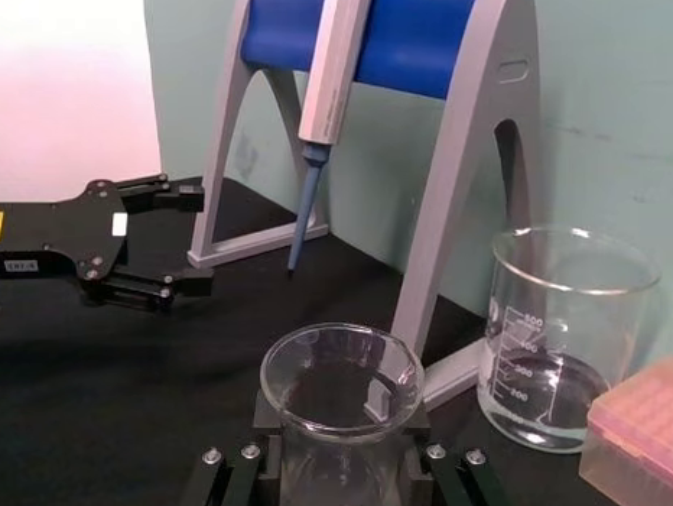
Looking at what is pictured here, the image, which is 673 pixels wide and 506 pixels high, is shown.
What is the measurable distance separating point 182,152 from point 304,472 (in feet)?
3.003

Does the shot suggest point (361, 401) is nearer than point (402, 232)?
Yes

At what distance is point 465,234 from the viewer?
0.502m

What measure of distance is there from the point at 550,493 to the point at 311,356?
23.2 centimetres

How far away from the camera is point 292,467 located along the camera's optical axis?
153mm

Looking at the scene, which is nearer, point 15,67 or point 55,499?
point 55,499

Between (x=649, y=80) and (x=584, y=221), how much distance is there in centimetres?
10.4

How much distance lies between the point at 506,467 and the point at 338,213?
362 millimetres

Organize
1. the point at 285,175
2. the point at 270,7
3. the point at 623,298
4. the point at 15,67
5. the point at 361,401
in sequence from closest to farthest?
the point at 361,401 → the point at 623,298 → the point at 270,7 → the point at 285,175 → the point at 15,67

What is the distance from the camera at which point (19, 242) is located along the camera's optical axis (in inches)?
12.73

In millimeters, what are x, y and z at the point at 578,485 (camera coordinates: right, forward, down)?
(141, 342, 135)

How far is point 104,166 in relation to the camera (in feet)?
3.440

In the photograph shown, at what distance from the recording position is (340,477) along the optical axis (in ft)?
0.498

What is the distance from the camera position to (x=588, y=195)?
400 millimetres

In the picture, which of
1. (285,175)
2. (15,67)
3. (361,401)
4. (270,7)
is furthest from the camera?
(15,67)

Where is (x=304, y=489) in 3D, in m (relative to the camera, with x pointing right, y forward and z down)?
(-0.009, 0.153, 0.063)

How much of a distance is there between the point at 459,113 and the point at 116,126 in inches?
34.20

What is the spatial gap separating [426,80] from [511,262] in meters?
0.130

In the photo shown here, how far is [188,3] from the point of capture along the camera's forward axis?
833 millimetres

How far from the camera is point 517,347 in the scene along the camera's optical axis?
1.139 feet

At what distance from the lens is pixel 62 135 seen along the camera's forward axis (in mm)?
986

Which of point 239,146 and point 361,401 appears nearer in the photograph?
point 361,401

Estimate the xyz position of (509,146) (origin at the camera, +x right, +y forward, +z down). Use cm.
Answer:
(11.0, 36.5, -6.8)
